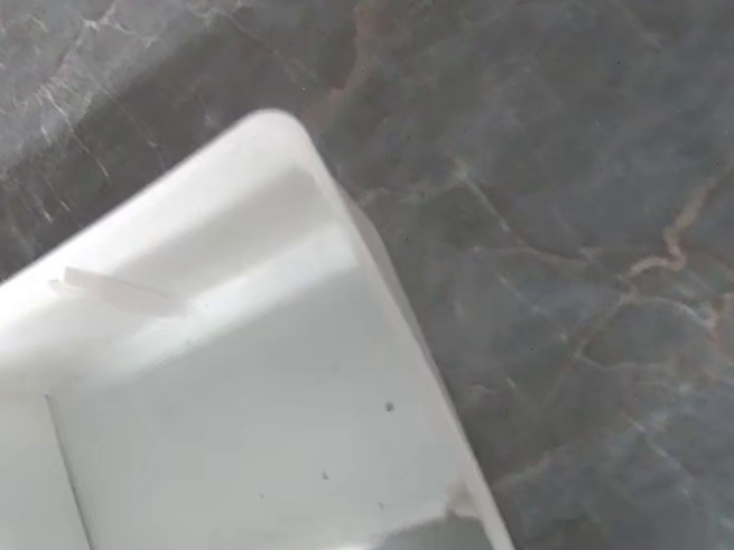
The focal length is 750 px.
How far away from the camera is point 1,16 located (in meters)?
0.277

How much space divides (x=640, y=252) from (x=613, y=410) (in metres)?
0.037

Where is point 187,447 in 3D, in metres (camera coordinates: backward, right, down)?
(-0.228, -0.056, 0.050)

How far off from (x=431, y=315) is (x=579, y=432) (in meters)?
0.046

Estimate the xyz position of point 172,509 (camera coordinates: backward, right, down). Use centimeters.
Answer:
(-22.5, -6.1, 6.9)

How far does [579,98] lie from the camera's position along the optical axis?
0.729 feet

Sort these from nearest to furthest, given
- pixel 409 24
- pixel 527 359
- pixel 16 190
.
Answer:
1. pixel 527 359
2. pixel 409 24
3. pixel 16 190

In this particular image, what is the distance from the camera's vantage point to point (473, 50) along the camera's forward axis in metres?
0.231

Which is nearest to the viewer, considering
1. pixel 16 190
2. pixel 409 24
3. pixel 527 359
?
pixel 527 359

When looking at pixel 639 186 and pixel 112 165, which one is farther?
pixel 112 165

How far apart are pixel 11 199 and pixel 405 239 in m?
0.147

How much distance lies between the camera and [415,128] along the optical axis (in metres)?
0.230

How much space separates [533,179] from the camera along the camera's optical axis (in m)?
0.221

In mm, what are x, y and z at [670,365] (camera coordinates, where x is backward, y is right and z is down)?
(-207, 70, 22)

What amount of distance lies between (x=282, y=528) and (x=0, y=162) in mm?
165

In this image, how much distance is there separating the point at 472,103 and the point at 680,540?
0.117 metres

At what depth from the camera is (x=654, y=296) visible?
21.0 centimetres

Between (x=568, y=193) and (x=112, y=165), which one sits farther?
(x=112, y=165)

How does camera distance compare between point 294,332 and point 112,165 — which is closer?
point 294,332

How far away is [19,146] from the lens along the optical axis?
266 millimetres

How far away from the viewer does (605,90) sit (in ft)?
0.726

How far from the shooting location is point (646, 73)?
0.220 metres

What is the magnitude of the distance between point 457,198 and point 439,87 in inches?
1.20
